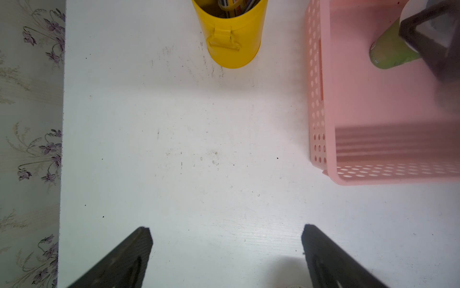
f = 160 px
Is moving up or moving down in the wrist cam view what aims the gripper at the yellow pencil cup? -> up
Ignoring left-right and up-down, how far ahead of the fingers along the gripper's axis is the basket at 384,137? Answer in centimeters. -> approximately 16.6 cm
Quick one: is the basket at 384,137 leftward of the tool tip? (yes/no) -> no
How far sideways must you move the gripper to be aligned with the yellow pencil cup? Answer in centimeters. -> 0.6 cm right
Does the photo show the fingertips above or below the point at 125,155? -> below
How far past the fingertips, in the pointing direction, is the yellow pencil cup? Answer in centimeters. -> approximately 14.8 cm
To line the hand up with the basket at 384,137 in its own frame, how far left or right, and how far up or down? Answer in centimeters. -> 24.6 cm right and 2.0 cm down
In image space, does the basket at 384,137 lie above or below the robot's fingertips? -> above
